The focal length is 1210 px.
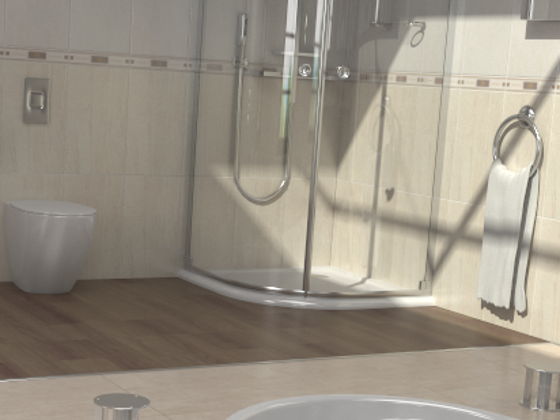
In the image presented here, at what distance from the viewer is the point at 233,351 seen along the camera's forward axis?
14.5 feet

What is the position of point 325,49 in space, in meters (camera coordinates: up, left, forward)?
(0.69, -0.19, 5.27)

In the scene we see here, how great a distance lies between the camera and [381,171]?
5.44m

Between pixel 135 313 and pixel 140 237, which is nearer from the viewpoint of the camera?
pixel 135 313

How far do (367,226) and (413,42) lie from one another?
2.75ft

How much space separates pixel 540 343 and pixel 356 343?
0.80 meters

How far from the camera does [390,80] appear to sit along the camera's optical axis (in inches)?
212

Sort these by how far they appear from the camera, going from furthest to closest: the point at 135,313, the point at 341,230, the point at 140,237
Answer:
the point at 140,237 > the point at 341,230 > the point at 135,313

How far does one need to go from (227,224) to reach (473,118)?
1.21 m

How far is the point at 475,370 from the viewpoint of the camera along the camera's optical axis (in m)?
4.38

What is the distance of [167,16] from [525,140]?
70.6 inches

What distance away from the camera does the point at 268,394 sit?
383 cm

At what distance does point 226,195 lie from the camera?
559 cm

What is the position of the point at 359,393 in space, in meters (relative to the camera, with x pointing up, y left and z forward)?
(-0.60, -0.26, 3.93)

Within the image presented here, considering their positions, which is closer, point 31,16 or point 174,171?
point 31,16

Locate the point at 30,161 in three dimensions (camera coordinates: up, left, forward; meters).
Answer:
(0.22, 1.14, 5.50)

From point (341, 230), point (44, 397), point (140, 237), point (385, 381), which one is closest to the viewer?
point (44, 397)

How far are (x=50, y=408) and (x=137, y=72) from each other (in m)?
2.53

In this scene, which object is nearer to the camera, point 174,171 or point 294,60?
point 294,60

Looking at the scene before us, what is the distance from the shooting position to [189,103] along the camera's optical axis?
5875 millimetres

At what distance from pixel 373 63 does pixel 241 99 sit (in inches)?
24.2

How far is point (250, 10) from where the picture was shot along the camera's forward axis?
5415 millimetres

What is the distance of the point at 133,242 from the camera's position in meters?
5.81
